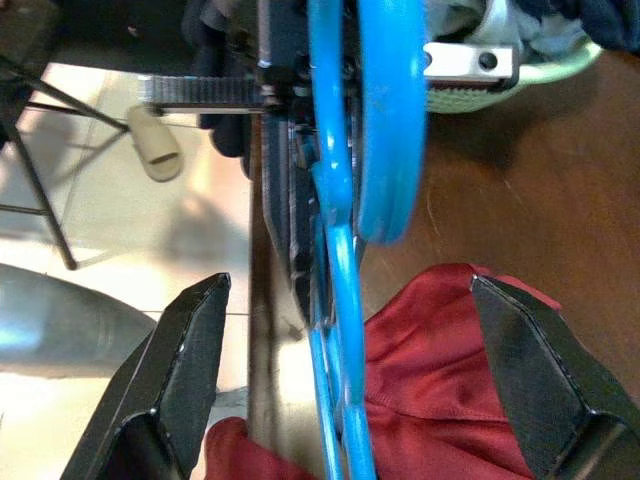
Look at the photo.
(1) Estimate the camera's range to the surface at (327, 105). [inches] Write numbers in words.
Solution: three inches
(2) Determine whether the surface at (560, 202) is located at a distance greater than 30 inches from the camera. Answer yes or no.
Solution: no
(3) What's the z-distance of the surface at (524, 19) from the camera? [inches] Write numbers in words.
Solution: ten inches
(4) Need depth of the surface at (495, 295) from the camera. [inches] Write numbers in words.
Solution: four inches
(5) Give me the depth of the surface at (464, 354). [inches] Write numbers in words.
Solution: ten inches
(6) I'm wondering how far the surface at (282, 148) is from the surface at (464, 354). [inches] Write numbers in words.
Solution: eight inches
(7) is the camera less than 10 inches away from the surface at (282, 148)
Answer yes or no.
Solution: yes
